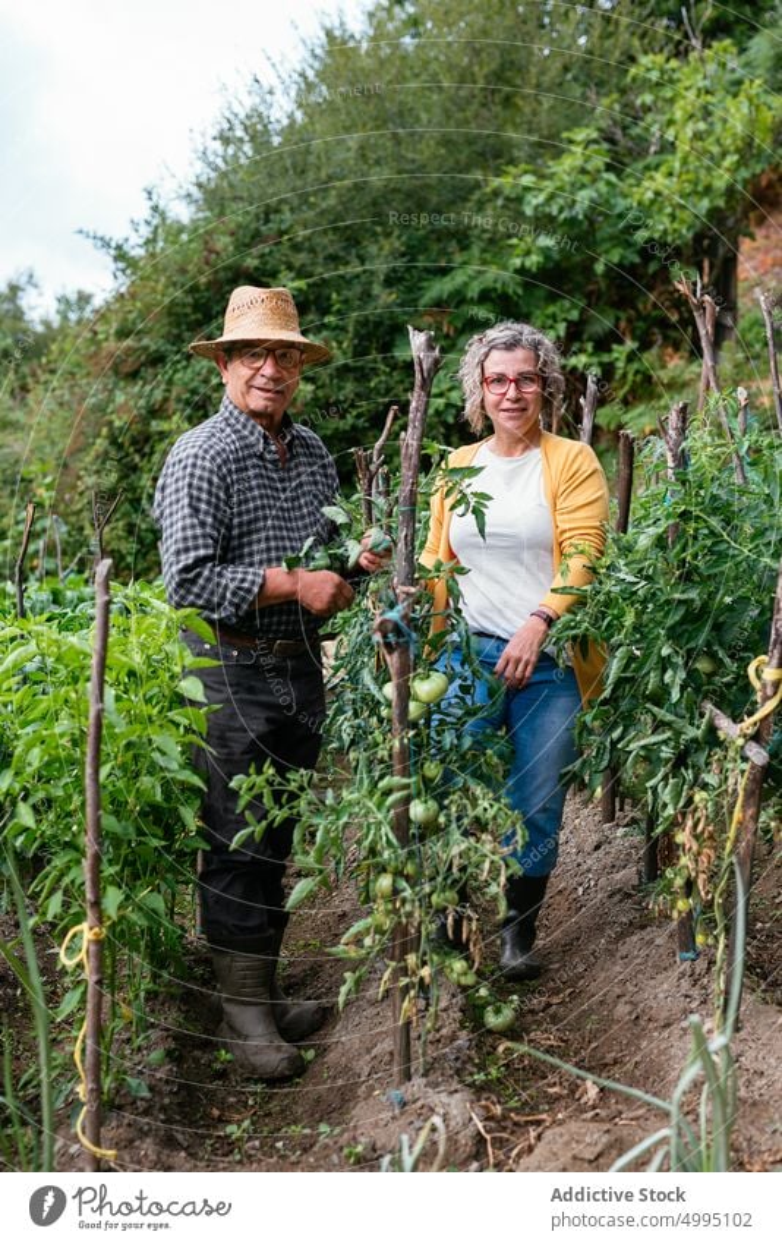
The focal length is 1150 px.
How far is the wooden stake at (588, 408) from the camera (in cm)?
367.4
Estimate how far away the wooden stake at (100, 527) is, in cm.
286.3
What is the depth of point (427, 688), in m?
2.289
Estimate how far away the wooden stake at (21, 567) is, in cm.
337.4
